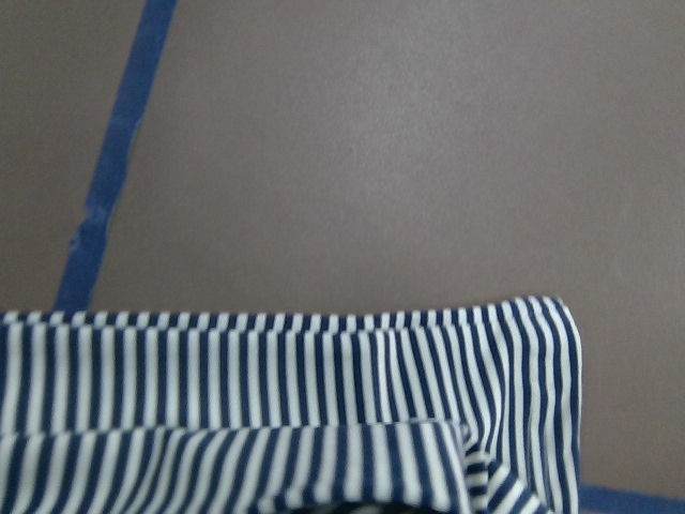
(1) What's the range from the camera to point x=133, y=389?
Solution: approximately 15.1 cm
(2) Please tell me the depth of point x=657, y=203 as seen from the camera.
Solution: approximately 22.5 cm
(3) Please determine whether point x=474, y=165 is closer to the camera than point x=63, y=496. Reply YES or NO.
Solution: NO
